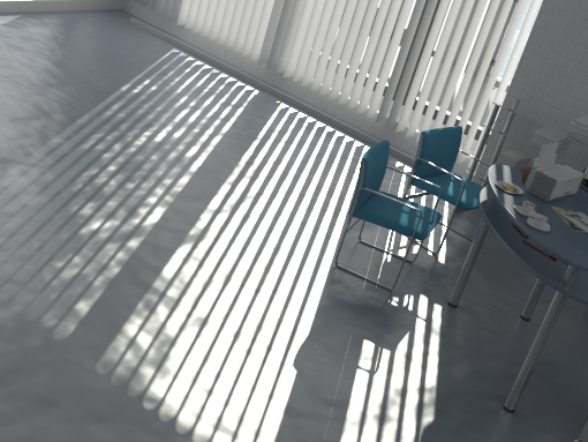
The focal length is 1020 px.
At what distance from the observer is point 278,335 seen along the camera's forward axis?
5310mm

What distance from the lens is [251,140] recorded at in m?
7.86

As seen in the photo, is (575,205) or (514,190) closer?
(514,190)

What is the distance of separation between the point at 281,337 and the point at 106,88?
346 centimetres

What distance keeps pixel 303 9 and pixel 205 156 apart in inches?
84.6

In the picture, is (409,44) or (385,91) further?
(385,91)

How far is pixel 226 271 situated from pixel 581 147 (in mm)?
3184

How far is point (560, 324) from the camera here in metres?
6.41

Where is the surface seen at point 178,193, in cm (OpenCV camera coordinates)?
(-75, -18, 658)

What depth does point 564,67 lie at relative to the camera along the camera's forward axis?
24.8 feet

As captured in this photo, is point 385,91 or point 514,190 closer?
point 514,190

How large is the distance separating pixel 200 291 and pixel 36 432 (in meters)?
1.60

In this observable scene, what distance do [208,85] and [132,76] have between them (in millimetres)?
693

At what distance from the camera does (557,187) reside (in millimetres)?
6029

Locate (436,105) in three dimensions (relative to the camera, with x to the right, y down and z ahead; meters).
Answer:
(1.15, -0.93, 8.40)

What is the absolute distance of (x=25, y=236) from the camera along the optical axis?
18.0 feet

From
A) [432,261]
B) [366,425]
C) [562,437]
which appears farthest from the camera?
[432,261]

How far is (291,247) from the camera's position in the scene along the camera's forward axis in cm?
632

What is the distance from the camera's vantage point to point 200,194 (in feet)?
21.9

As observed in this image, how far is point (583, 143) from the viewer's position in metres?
7.11

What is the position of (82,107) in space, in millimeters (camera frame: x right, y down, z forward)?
(-1552, -827, 7476)

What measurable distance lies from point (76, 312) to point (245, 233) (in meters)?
1.60

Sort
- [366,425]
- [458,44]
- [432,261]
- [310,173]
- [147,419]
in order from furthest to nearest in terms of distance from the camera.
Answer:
1. [458,44]
2. [310,173]
3. [432,261]
4. [366,425]
5. [147,419]
